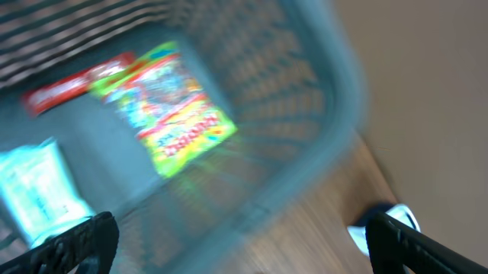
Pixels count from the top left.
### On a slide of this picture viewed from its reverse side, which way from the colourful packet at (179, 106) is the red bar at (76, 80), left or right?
Right

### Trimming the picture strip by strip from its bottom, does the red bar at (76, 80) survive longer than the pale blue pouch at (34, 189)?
Yes

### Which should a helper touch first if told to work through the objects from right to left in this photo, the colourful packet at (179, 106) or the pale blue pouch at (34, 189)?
The colourful packet

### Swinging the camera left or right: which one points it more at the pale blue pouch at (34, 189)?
Left

